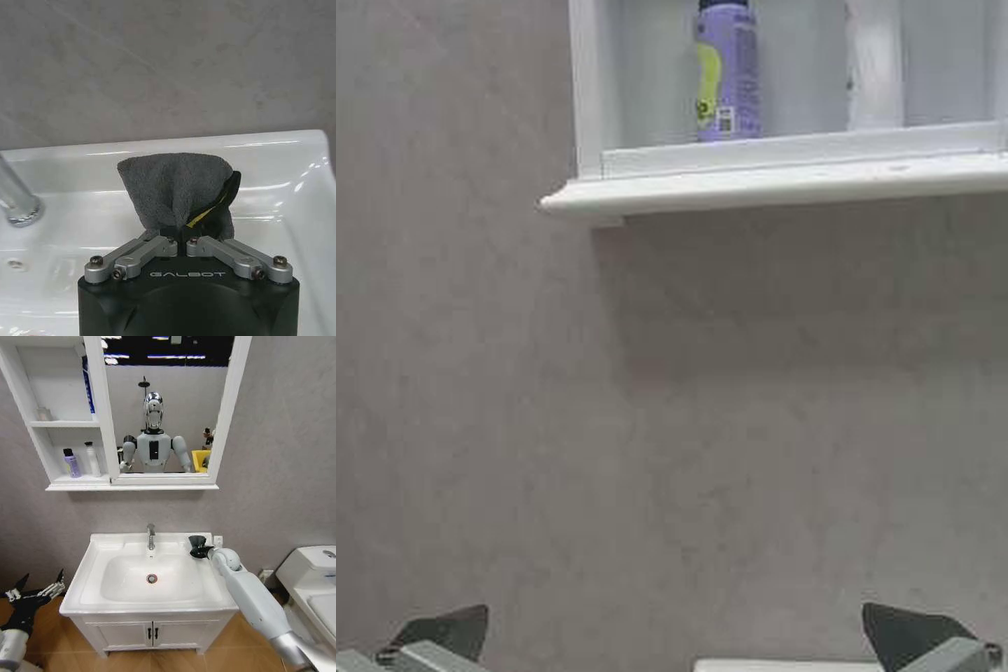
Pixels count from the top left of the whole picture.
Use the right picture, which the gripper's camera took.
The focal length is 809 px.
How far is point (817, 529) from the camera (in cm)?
66.1
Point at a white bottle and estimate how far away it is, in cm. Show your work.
Pixel: (869, 31)
Edge pixels: (846, 32), (902, 31)
Span in the image = sqrt((902 - 846)^2 + (32 - 31)^2) = 56 px
Real span: about 3.6 cm
Distance = focal length * real span / span in the image = 809 * 3.6 / 56 = 52.0 cm
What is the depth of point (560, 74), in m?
0.636
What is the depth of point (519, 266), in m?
0.669
